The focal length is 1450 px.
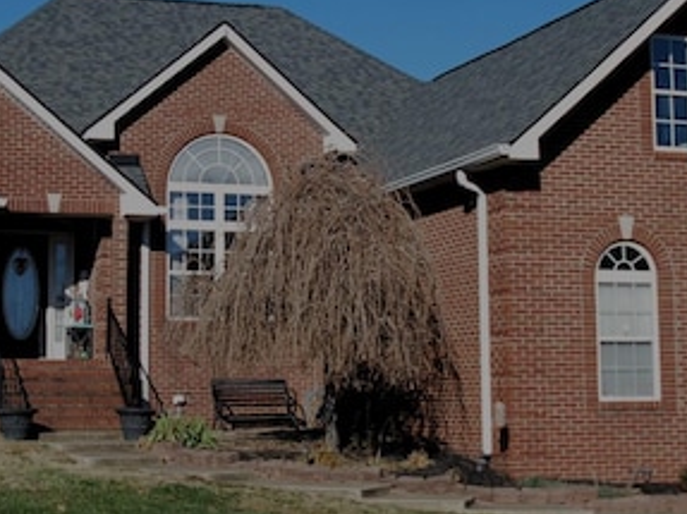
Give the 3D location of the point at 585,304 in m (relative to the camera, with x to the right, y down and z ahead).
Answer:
(3.16, 0.62, 19.14)

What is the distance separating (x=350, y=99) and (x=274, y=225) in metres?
9.56

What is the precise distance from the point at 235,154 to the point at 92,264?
316 cm

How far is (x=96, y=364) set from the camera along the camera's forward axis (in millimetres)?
23039

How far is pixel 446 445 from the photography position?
20.6 meters

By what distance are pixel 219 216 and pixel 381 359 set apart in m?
7.69

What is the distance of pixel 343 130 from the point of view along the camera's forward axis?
1015 inches

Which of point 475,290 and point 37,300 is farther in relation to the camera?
point 37,300

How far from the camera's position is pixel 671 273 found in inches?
769

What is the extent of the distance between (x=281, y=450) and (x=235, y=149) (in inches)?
288

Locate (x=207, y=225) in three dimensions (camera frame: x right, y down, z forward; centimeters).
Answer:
(-235, -53, 2487)

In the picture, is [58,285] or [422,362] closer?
[422,362]

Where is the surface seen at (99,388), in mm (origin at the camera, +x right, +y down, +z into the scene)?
(-3788, 2040, 22495)

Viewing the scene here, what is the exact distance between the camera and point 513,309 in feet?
61.7

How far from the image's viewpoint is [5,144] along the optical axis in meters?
23.2

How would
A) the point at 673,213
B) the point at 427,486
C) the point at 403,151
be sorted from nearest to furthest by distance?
1. the point at 427,486
2. the point at 673,213
3. the point at 403,151

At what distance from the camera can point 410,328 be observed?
1827 centimetres

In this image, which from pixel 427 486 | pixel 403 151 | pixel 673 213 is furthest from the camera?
pixel 403 151

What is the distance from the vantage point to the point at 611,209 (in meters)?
19.4

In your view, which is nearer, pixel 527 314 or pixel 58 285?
pixel 527 314

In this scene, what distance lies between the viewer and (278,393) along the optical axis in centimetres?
2388

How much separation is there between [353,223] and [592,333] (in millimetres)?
3582

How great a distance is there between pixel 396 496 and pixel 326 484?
869 millimetres
